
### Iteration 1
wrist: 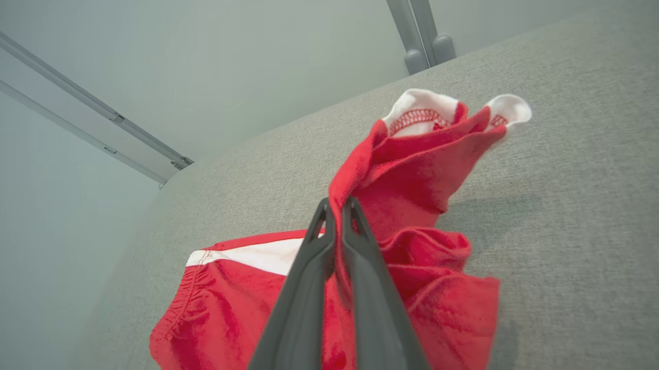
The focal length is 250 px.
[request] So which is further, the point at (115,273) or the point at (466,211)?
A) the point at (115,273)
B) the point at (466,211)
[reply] A) the point at (115,273)

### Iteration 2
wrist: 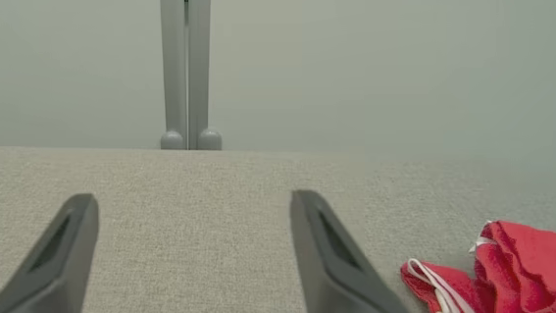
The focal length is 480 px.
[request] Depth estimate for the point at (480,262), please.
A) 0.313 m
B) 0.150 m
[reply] A) 0.313 m
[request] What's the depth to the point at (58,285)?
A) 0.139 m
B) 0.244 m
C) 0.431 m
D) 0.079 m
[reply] D) 0.079 m
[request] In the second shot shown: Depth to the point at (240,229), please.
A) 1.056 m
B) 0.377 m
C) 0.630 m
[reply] B) 0.377 m
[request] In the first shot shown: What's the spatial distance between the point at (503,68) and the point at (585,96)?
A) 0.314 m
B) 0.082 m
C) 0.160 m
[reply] B) 0.082 m
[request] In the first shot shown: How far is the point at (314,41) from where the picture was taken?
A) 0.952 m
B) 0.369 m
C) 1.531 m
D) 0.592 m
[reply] D) 0.592 m
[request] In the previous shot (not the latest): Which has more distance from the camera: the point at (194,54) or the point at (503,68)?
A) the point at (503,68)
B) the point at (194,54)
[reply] B) the point at (194,54)
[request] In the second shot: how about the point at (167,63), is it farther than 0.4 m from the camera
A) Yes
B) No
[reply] A) Yes
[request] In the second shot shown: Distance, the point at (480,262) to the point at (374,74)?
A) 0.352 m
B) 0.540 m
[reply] B) 0.540 m
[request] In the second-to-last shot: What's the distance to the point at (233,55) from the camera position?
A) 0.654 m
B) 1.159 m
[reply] A) 0.654 m
